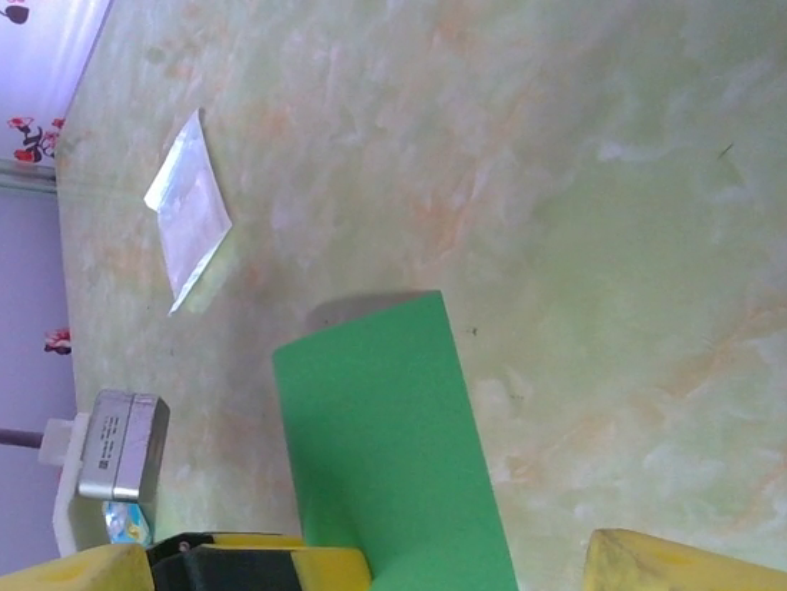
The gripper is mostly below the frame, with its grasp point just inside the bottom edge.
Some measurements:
Query: Along the approach axis only, how far from the fingertips to the green paper @ (385, 451)?
Result: 0.133 m.
Query: How much lateral travel brings the tool tip in line with the green paper @ (385, 451)?
Result: 0.011 m right.
